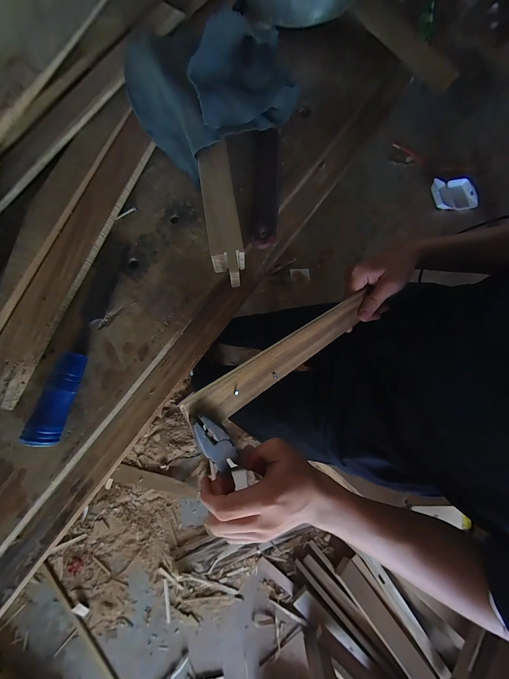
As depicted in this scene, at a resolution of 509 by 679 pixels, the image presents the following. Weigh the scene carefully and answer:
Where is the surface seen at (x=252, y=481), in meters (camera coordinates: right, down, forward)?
(-0.009, 0.609, 1.011)

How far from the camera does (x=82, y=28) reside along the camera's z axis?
11.16 inches

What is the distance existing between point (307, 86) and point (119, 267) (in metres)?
0.34

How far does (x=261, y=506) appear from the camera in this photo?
0.21m

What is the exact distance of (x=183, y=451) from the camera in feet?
3.35

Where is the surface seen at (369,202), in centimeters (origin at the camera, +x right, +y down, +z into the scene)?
(58.7, -69.6, 121.5)

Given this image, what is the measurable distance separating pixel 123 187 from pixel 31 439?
0.911 ft

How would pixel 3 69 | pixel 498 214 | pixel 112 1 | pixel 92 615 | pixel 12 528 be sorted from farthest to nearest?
pixel 498 214, pixel 92 615, pixel 112 1, pixel 3 69, pixel 12 528

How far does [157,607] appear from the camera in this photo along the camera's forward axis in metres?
0.92

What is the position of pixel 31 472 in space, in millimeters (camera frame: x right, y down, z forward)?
(-213, 128, 226)

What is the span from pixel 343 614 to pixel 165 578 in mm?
707

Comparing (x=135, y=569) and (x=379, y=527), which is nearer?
(x=379, y=527)

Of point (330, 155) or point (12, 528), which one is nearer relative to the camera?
point (12, 528)

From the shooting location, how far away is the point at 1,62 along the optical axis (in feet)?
0.84

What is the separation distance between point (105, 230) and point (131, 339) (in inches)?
5.17

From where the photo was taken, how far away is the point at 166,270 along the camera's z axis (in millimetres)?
273

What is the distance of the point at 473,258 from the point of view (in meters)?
0.34

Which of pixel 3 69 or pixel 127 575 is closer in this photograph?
pixel 3 69

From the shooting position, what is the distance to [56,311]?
0.25 meters

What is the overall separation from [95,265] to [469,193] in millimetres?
1775

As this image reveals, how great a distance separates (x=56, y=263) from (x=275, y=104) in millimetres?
312

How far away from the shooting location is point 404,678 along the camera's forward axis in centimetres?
81.6

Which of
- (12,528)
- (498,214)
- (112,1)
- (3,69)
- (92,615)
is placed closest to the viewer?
(12,528)
